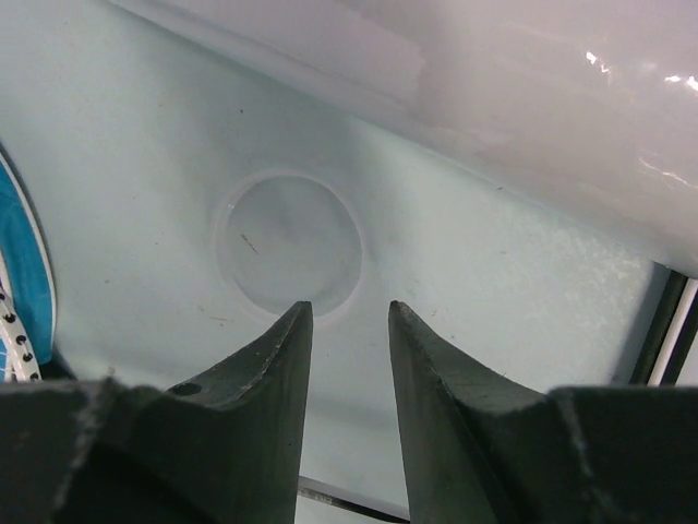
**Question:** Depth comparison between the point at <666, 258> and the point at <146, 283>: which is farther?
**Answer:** the point at <146, 283>

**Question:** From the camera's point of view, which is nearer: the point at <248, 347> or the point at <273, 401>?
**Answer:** the point at <273, 401>

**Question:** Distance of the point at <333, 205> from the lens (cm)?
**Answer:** ~17.1 centimeters

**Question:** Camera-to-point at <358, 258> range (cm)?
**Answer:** ~17.3 centimeters

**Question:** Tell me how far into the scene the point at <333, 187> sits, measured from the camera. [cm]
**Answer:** ~16.9 centimeters

